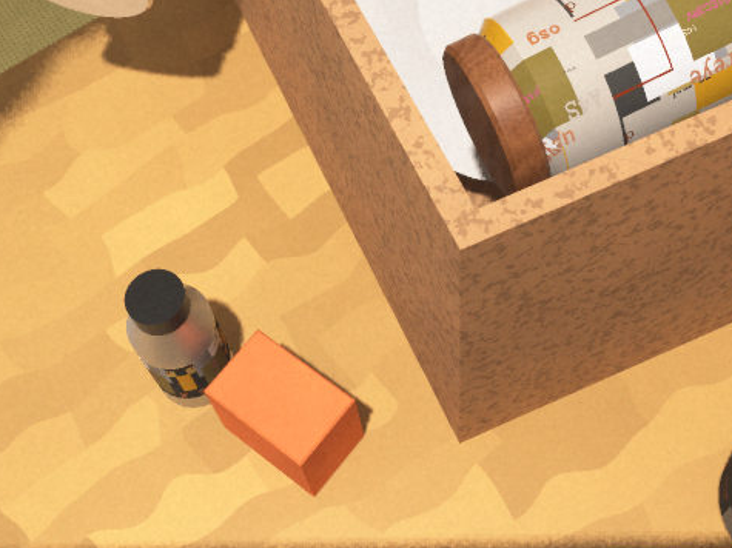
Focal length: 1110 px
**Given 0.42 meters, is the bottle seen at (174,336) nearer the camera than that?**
No

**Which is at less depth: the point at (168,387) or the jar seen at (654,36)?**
The jar seen at (654,36)

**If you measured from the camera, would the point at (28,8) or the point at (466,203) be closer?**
The point at (466,203)

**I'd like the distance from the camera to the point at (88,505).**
0.587 meters

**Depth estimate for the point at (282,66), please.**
0.643 meters

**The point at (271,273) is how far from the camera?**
0.642 meters

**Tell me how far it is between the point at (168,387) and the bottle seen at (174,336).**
0.054 meters

